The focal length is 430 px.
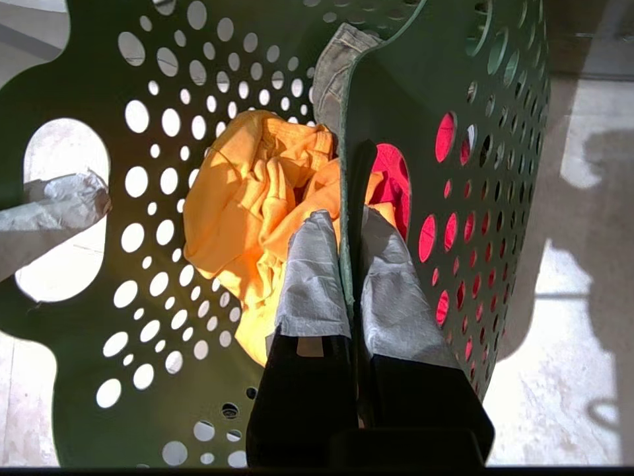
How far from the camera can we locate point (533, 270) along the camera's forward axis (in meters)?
0.626

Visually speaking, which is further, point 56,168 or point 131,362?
point 56,168

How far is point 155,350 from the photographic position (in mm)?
264

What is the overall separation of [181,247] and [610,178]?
1.925 feet

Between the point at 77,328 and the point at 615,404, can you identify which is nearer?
the point at 77,328

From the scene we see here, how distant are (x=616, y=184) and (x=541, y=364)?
0.274 m

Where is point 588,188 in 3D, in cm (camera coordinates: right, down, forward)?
(37.8, -7.0, 59.5)

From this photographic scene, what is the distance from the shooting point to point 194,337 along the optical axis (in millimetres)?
287

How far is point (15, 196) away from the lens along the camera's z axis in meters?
0.199

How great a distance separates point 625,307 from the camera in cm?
57.8

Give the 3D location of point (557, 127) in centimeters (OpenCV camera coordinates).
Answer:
(33.9, -15.6, 60.4)

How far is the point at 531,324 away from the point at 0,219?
65.3cm

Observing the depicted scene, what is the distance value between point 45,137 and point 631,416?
131.5 centimetres

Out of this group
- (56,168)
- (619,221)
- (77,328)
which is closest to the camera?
(77,328)

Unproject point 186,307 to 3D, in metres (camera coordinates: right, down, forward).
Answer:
(-0.087, 0.046, 0.278)

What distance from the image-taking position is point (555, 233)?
2.017 ft

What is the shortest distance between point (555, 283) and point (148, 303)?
22.59 inches

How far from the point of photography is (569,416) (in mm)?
617

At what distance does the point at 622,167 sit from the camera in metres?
0.577

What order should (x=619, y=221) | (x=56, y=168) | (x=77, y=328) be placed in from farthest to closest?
(x=56, y=168), (x=619, y=221), (x=77, y=328)

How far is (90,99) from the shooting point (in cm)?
21.4

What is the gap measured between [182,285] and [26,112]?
12.9 cm

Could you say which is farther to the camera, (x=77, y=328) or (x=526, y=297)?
(x=526, y=297)
